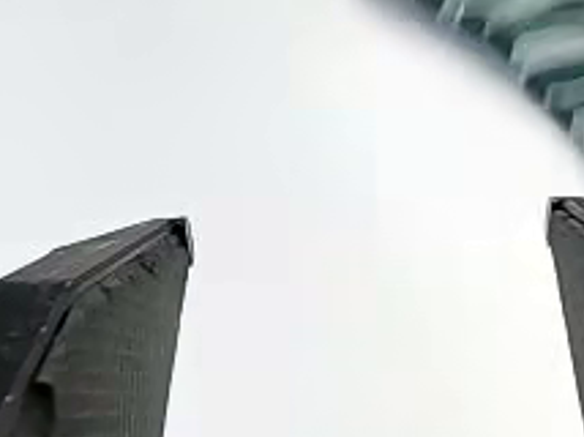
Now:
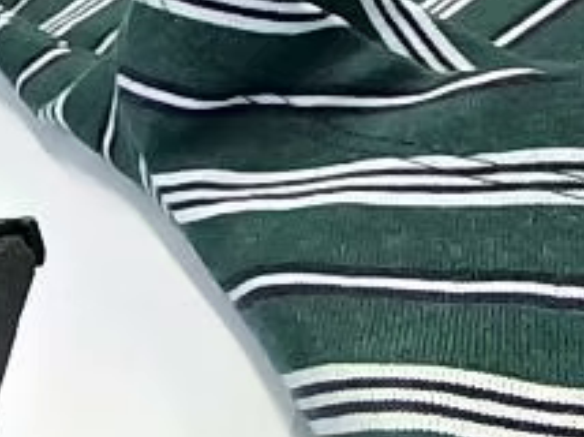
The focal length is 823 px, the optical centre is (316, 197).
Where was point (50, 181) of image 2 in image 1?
out of view
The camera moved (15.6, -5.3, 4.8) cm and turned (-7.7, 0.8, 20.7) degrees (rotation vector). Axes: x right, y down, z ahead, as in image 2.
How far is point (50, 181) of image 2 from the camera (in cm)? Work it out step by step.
In image 1: out of view, so can't triangulate
Estimated depth ~ 18.5 cm
